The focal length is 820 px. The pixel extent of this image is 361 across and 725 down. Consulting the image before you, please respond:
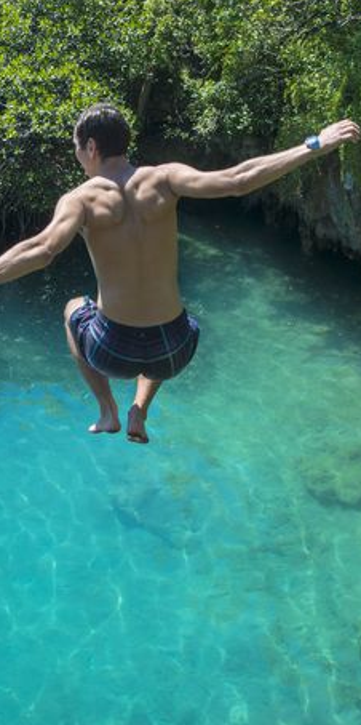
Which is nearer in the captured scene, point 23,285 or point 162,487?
point 162,487

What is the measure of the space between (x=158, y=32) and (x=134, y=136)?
86.2 inches

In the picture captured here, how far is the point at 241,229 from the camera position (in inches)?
717

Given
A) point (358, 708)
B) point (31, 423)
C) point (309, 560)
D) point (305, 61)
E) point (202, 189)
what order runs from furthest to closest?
point (305, 61)
point (31, 423)
point (309, 560)
point (358, 708)
point (202, 189)

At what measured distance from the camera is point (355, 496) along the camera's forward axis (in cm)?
986

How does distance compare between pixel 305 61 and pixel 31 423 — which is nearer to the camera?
pixel 31 423

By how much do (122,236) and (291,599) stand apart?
18.0 feet

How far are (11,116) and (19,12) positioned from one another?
3.36m

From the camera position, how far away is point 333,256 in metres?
16.4

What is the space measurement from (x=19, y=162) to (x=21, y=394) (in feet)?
14.0

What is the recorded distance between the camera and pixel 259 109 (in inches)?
601

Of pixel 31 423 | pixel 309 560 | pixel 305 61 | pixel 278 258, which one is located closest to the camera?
pixel 309 560

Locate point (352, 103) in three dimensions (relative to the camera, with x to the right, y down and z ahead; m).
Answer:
(2.66, -4.02, 12.88)

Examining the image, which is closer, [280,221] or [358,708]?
[358,708]

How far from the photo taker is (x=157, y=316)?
470 cm

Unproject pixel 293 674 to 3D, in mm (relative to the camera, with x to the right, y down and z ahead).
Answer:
(1063, 2943, 7781)

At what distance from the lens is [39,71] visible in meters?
14.1

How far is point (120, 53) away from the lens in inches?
616

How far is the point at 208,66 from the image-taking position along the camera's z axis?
17207 mm

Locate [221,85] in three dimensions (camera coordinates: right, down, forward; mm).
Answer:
(735, -5000, 14988)

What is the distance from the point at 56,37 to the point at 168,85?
359cm

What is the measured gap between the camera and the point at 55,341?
531 inches

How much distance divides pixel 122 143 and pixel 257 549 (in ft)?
19.5
